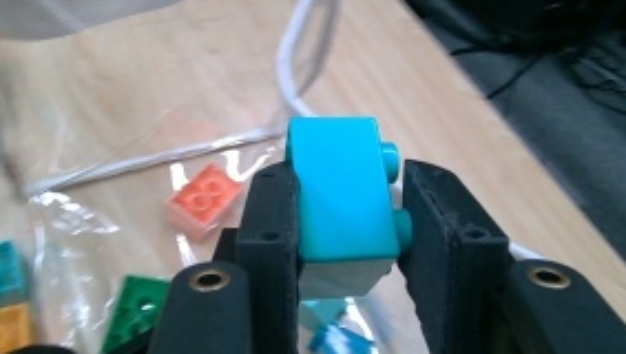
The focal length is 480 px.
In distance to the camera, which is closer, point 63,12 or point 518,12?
point 63,12

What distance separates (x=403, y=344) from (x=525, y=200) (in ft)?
0.604

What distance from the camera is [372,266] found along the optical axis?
0.095 meters

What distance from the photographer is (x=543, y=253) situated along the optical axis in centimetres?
39.4

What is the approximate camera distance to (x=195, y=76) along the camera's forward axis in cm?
42.3

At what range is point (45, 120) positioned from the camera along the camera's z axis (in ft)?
1.202

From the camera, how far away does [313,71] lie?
12.72 inches

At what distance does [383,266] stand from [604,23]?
1615 mm

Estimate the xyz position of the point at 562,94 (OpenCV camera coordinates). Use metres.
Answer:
(0.846, -0.281, 1.619)

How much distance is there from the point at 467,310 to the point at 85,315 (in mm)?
275

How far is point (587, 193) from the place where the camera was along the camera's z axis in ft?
4.501

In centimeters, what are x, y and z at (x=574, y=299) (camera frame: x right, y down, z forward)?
(3.4, 1.6, 6.4)

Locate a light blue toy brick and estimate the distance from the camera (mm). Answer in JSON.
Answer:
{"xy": [346, 202], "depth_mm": 97}

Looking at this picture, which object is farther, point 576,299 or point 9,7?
point 9,7

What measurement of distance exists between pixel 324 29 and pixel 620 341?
26.3 centimetres

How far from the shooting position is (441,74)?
1.634 feet

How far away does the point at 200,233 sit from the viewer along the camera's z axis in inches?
12.55

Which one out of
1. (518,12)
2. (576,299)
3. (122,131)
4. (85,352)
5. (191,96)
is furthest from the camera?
(518,12)
